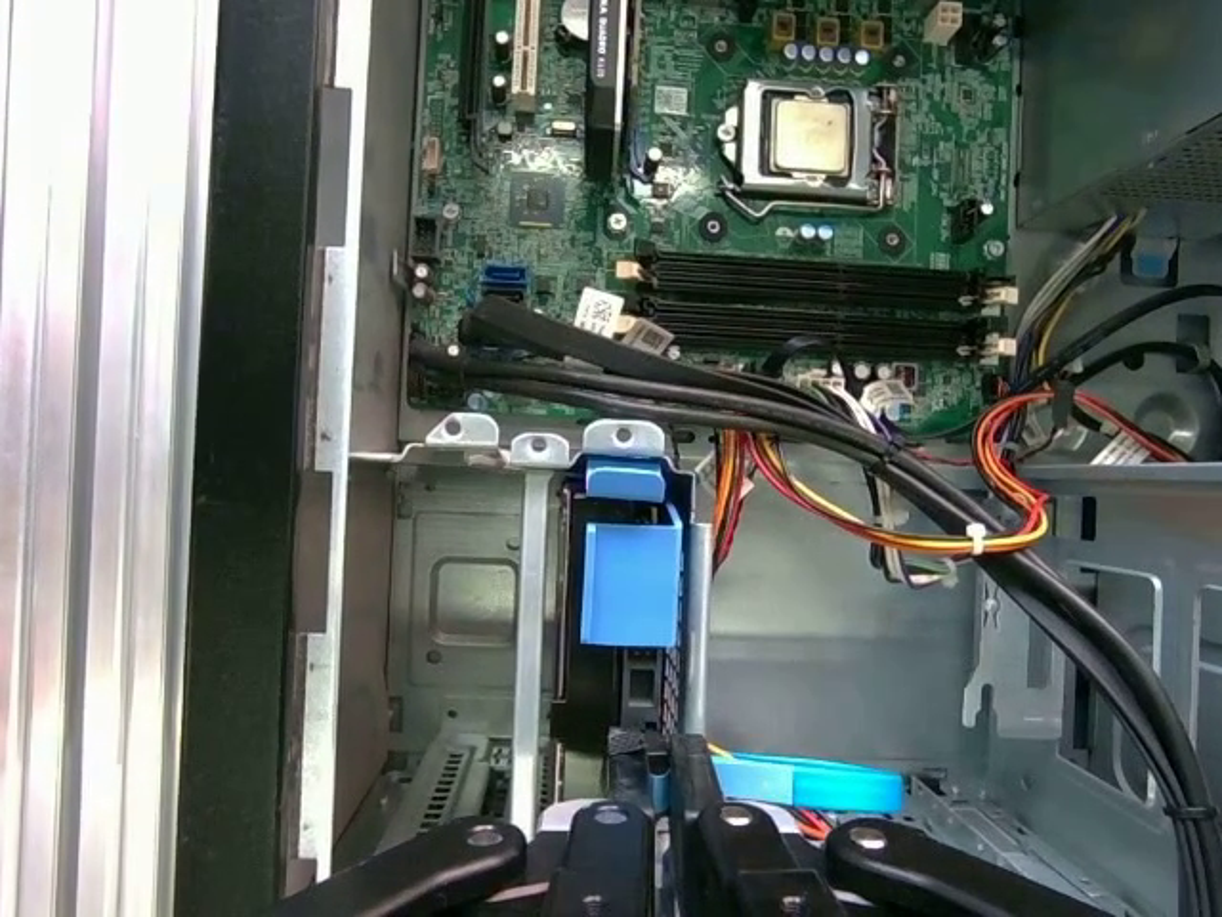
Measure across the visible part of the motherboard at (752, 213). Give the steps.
Physical size ≈ 24.7 cm
Endpoints: (413, 211), (1009, 216)
Size in the image = √((1009 - 413)² + (216 - 211)²) = 596 px
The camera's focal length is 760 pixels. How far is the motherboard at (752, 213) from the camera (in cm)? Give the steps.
Depth = focal length · physical size / size in the image = 760 · 24.7 / 596 = 31.5 cm
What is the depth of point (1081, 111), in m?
0.28
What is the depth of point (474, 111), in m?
0.30
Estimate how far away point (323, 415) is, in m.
0.15
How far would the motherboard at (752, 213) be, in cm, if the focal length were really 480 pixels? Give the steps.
Depth = focal length · physical size / size in the image = 480 · 24.7 / 596 = 19.9 cm
